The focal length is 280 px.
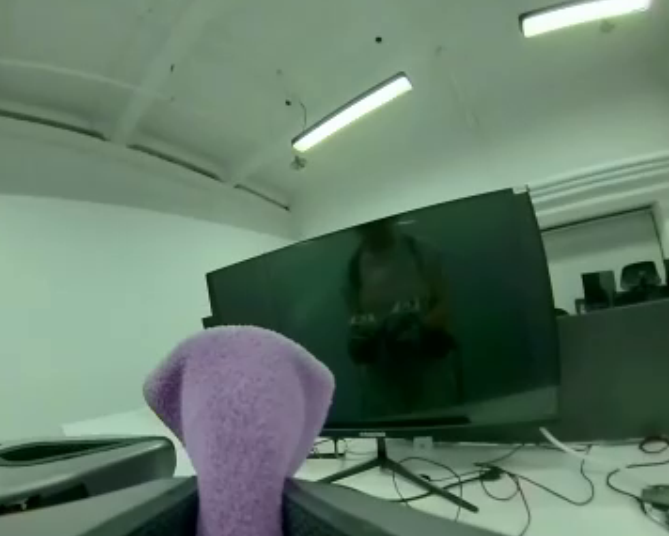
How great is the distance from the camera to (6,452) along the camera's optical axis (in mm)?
53

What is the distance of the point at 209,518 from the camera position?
6.2 cm

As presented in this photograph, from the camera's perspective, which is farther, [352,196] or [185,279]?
[352,196]

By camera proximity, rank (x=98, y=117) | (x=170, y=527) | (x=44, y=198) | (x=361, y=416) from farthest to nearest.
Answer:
(x=98, y=117) > (x=44, y=198) > (x=361, y=416) > (x=170, y=527)

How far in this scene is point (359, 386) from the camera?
464 mm

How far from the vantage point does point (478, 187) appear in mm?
3113

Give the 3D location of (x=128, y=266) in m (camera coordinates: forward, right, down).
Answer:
(2.041, -1.737, -0.096)

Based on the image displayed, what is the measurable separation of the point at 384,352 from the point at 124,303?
2276 millimetres

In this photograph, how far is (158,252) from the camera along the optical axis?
2356 mm

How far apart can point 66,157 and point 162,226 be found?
45.96 inches

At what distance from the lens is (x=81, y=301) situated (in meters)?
1.581

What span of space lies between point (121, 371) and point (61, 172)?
6.257ft

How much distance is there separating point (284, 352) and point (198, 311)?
2.727 metres

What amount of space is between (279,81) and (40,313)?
9.602ft

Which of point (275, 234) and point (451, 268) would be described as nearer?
point (451, 268)

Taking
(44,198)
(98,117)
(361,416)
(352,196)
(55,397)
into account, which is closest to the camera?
(361,416)

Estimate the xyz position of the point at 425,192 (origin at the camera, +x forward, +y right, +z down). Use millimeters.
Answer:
(3420, 1044, -858)

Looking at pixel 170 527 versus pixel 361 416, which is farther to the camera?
pixel 361 416

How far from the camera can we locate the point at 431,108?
3264 mm

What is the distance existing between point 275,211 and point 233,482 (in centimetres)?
437.3

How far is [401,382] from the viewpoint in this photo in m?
0.449

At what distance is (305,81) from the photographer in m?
2.719

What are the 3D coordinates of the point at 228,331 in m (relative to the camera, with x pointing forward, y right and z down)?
(0.104, -0.041, 0.024)
